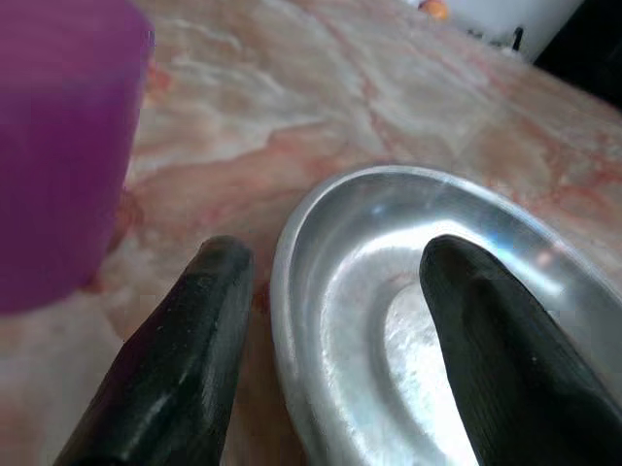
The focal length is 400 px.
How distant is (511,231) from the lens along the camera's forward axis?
21.4 cm

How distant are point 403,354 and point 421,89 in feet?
1.071

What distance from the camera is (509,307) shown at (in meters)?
0.069

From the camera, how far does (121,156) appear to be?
4.04 inches

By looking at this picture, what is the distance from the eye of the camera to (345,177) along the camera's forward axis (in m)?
0.178

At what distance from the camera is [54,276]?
11.5cm

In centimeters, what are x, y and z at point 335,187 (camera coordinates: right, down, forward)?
(0.9, -2.0, 17.2)

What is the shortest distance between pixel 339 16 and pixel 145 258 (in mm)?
443

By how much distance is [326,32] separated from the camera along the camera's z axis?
1.381 ft

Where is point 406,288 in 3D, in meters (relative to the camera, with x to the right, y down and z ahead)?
(0.043, 0.026, 0.185)

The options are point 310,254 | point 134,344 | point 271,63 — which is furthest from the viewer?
point 271,63

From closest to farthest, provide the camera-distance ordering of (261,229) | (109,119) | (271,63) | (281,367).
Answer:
(109,119) → (281,367) → (261,229) → (271,63)

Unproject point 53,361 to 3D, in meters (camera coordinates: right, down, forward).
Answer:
(-0.077, 0.038, 0.115)

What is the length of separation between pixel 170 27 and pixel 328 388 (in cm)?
28.1

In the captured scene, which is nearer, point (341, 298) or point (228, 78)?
point (341, 298)

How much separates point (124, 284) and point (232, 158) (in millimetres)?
96

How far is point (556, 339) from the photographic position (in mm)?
63

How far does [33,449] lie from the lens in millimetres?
100

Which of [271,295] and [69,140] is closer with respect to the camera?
[69,140]

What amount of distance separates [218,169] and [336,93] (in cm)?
15.8

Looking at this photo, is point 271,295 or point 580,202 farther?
point 580,202

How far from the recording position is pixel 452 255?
0.091m

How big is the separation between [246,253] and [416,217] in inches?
4.89
